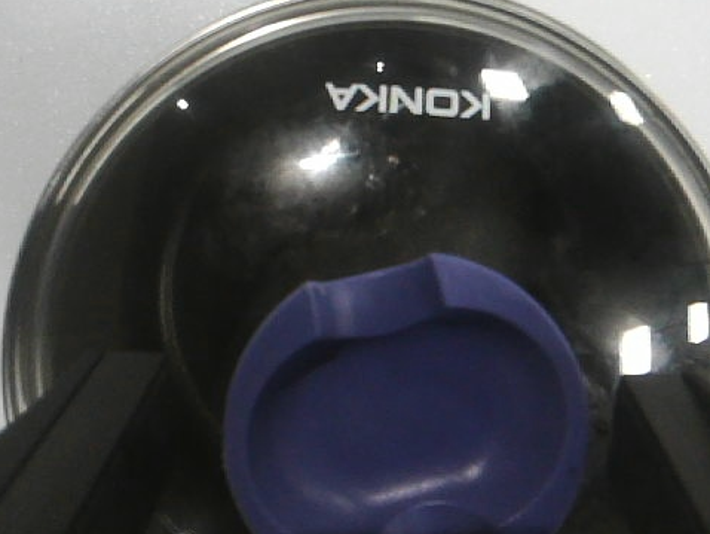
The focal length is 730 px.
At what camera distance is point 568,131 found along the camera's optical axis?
15.6 cm

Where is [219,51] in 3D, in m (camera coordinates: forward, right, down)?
(0.158, -0.029, -0.046)

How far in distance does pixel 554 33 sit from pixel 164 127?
0.087m

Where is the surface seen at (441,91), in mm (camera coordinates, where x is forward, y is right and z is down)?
(155, 19, -38)

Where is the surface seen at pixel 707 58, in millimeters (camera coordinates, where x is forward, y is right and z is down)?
(244, 121, -71)

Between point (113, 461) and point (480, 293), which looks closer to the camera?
point (113, 461)

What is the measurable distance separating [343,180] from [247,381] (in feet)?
0.180

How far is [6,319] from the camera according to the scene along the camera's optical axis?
164mm

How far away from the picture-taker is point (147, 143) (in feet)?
0.528

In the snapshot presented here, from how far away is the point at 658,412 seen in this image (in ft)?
0.324

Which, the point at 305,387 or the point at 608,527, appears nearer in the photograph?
the point at 305,387

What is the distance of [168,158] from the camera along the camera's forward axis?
161 millimetres

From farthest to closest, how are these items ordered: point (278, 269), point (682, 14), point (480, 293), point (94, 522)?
point (682, 14), point (278, 269), point (480, 293), point (94, 522)

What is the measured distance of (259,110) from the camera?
158mm

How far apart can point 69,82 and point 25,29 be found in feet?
0.069

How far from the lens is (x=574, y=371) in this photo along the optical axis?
11.8cm

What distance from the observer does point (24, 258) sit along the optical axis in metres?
0.164

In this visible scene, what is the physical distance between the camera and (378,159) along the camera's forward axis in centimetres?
15.6

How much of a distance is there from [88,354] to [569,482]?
0.257 feet

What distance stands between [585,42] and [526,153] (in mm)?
29

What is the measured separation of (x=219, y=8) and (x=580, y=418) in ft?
0.603

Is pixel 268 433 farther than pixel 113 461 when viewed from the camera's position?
Yes

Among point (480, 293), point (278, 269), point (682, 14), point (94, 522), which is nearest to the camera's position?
point (94, 522)
